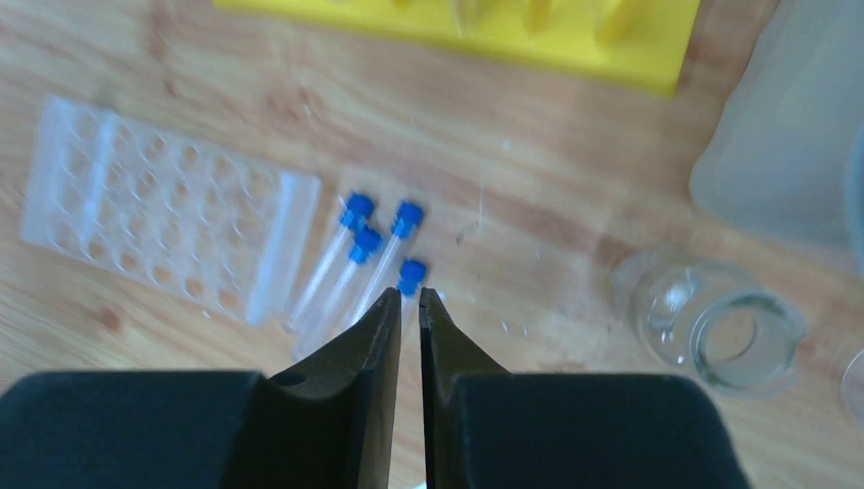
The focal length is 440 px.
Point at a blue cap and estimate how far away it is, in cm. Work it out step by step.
Position in the image: (409, 214)
Endpoints: (398, 238), (415, 204)
Apparent size = √((415 − 398)² + (238 − 204)²) = 38 px
Real size ≈ 1.9 cm
Distance from the camera = focal length × real size ÷ apparent size = 440 × 1.9 ÷ 38 = 22.0 cm
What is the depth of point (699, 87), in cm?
20.1
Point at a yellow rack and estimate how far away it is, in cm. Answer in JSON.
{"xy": [616, 40], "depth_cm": 19.2}
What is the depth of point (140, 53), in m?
0.24
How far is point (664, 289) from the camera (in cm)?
21.2
